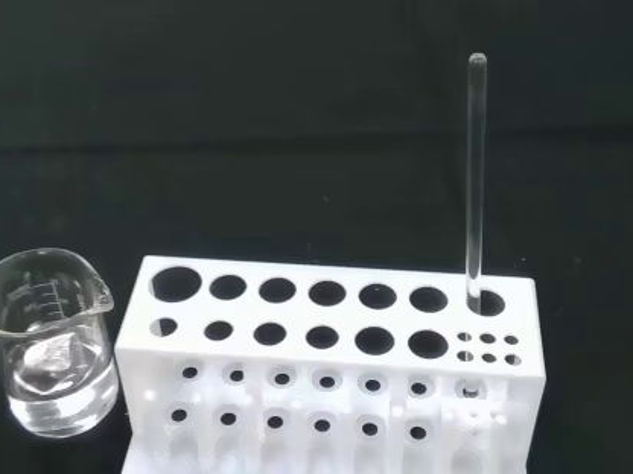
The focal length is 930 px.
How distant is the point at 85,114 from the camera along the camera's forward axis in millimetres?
798

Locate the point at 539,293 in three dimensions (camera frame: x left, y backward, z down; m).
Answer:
(-0.153, -0.645, 0.039)

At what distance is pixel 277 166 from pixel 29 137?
0.698 ft

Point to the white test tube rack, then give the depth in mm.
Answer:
[326, 389], 503 mm

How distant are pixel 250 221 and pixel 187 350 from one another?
0.710 feet

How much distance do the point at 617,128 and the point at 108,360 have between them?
1.514ft

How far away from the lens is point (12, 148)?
76.6cm

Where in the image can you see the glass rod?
(473,184)

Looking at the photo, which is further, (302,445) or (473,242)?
(302,445)

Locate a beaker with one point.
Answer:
(49, 341)

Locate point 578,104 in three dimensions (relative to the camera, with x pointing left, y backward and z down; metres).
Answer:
(-0.225, -0.802, -0.115)

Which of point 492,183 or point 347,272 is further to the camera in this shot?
point 492,183

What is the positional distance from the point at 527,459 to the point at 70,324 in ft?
0.902

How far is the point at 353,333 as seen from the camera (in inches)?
19.89

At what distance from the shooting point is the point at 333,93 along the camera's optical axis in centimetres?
81.8

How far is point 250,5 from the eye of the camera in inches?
36.58

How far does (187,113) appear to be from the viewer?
800 millimetres

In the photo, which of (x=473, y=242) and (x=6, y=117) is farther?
(x=6, y=117)

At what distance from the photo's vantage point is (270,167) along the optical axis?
2.446ft

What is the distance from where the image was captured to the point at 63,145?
30.27 inches
